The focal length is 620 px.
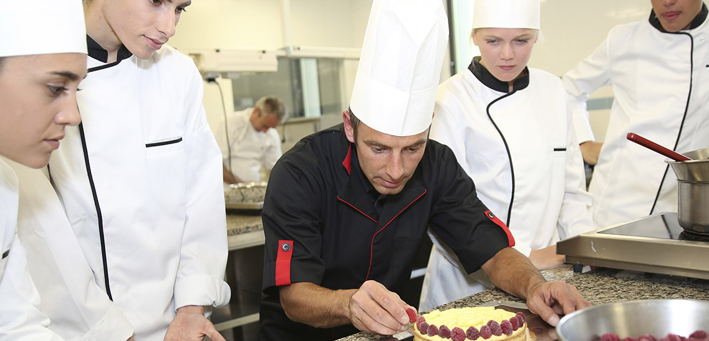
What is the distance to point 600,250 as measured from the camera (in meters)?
1.54

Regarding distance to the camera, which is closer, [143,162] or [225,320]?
[143,162]

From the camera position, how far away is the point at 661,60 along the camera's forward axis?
240 centimetres

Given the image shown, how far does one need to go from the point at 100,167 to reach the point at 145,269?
278 millimetres

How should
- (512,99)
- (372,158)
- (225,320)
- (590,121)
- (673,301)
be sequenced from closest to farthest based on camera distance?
(673,301)
(372,158)
(512,99)
(225,320)
(590,121)

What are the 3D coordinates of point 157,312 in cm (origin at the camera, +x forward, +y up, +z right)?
(160, -36, -51)

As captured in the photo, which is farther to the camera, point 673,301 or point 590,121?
point 590,121

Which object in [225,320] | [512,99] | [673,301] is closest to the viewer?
[673,301]

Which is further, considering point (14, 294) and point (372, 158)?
point (372, 158)

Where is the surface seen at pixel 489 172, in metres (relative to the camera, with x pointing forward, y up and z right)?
(2.02, -0.01, 0.45)

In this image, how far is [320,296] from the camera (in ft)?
4.54

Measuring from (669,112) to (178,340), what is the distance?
1956 millimetres

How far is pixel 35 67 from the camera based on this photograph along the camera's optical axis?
1.04 metres

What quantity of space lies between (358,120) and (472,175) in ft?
2.15

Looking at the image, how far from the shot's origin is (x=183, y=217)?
5.47 feet

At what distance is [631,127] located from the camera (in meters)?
2.42

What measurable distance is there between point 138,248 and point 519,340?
97 centimetres

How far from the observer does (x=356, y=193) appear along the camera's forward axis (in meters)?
1.63

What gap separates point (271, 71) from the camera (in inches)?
156

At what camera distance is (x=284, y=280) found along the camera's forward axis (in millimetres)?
1448

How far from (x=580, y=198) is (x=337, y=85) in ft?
9.39

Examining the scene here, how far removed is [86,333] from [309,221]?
559mm

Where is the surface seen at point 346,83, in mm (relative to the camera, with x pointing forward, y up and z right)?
(4645, 648, -58)
